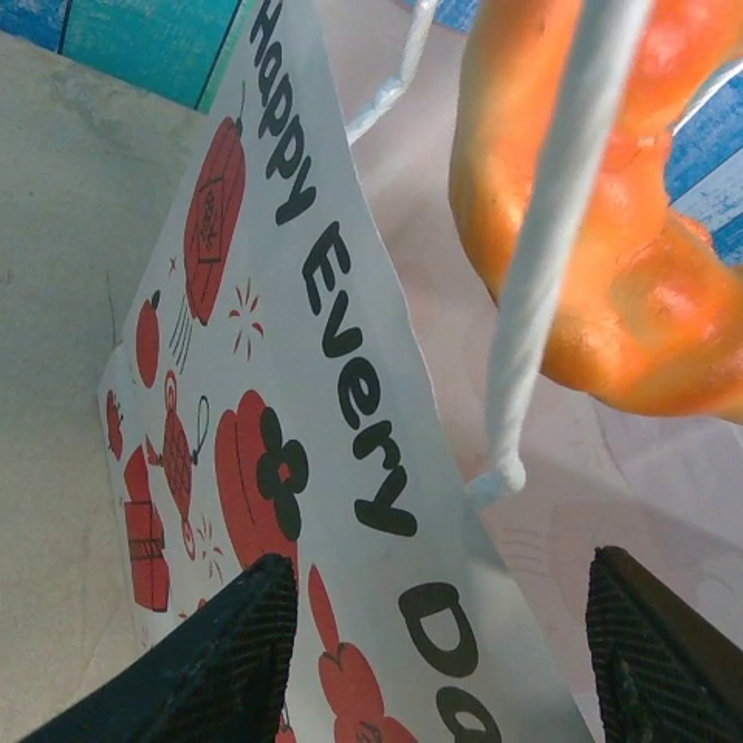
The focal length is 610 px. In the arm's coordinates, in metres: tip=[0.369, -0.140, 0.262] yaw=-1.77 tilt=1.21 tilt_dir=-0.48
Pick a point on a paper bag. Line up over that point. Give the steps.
Paper bag: pixel (273, 424)
Where the gripper would land: (100, 732)
Gap right in the picture ≈ -0.015 m, after correcting for the viewing angle (in raw pixels, the point is right of the landing spot)
Gap up in the picture ≈ 0.049 m
Picture right, in the arm's axes = (cos(yaw), sin(yaw)) = (cos(-1.77), sin(-1.77)) = (-0.198, -0.980)
Picture up, in the arm's axes = (-sin(yaw), cos(yaw)) = (0.980, -0.198)
Move = gap right × picture right + gap up × picture up = -0.015 × (-0.198, -0.980) + 0.049 × (0.980, -0.198) = (0.051, 0.005) m
Goal = tip + move = (0.369, -0.140) + (0.051, 0.005) = (0.420, -0.135) m
Distance to move = √(0.051² + 0.005²) = 0.051 m
Lined up before the move (within 0.02 m)? 0.051 ≥ 0.02, so no
